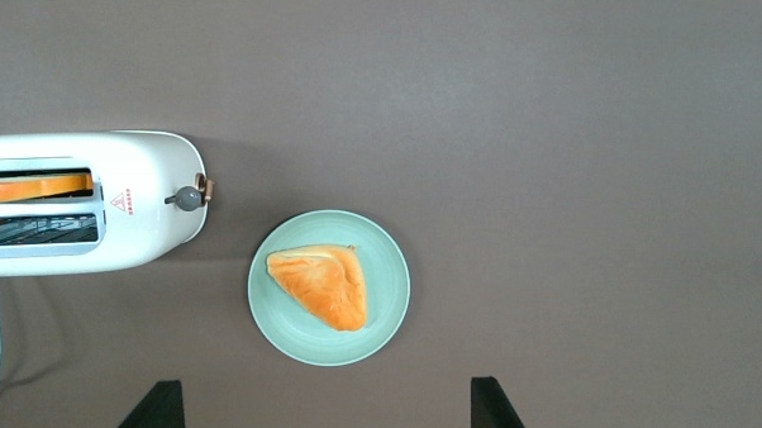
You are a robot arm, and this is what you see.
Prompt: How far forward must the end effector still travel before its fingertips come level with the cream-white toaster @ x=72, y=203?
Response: Roughly 11.4 in ahead of the tips.

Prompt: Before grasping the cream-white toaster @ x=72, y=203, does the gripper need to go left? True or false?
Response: True

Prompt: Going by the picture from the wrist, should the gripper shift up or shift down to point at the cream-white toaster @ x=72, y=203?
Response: Camera frame says up.

